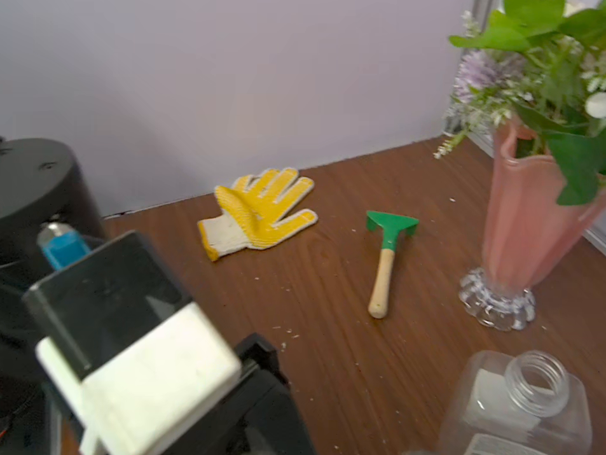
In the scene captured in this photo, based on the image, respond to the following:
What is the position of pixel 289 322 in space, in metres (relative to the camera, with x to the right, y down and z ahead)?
(-0.014, 0.108, 0.516)

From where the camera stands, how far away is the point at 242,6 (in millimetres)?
599

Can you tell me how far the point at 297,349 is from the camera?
492mm

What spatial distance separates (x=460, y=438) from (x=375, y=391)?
134 millimetres

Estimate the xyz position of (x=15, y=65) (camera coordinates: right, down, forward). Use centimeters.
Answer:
(-36.2, -19.0, 55.8)

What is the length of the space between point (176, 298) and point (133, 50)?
568mm

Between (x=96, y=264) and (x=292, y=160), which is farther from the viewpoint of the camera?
(x=292, y=160)

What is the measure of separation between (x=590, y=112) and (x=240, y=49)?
18.38 inches

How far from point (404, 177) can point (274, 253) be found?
274 mm

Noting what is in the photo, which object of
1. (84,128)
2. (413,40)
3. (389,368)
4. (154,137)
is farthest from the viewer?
(413,40)

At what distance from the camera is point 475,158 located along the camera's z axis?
774 millimetres

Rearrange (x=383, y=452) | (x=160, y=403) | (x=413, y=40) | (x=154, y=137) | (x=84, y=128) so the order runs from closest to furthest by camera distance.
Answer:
(x=160, y=403) → (x=383, y=452) → (x=84, y=128) → (x=154, y=137) → (x=413, y=40)

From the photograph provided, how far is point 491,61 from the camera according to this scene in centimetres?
38.4

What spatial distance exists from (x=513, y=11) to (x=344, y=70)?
0.386m

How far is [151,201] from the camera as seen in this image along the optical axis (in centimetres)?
73.2

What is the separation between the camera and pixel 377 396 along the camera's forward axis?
0.453 m

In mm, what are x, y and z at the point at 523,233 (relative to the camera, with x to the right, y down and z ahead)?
(228, 7, 434)

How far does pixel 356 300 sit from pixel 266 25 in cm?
38.7

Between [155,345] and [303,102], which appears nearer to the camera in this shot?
[155,345]

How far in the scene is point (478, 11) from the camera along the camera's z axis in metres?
0.722

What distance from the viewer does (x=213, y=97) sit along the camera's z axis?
662 millimetres

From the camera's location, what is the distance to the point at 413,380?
18.34 inches

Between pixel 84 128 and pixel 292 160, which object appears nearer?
pixel 84 128
